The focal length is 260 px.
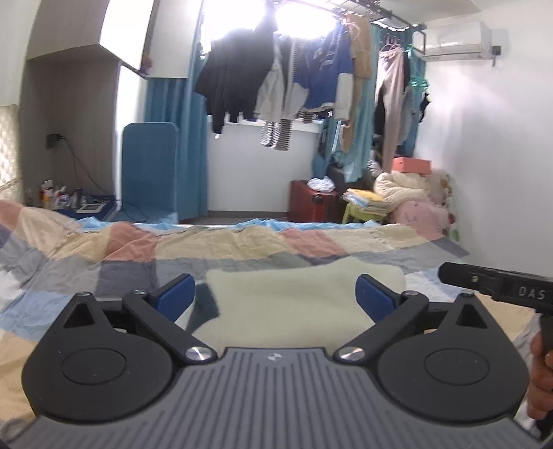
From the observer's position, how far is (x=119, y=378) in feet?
0.146

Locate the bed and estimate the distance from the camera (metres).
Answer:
[103,263], 0.612 metres

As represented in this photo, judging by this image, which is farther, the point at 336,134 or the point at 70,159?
the point at 336,134

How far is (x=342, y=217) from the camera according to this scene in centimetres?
207.5

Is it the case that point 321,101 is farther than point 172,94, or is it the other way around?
point 172,94

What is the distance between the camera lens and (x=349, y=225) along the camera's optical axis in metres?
1.095

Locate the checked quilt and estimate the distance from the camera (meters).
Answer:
(225,241), 0.822 meters

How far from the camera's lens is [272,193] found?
2.529 meters

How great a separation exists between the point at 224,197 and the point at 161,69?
130.2 cm

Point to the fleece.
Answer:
[287,300]

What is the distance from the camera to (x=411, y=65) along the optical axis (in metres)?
1.451

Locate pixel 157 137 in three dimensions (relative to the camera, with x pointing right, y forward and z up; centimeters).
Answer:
(-67.5, 132.3, 45.9)

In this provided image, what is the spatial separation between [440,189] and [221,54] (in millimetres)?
1896

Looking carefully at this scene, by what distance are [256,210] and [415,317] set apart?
247.1 centimetres

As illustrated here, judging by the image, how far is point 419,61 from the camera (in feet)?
5.918

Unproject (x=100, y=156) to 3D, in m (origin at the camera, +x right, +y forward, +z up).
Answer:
(-1.020, 1.223, 0.356)

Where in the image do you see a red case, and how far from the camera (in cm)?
(312, 205), 207.5 cm

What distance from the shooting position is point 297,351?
61 mm

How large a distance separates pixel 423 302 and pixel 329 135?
1795 millimetres

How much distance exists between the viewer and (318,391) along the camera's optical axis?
1.85 inches

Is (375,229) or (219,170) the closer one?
(375,229)
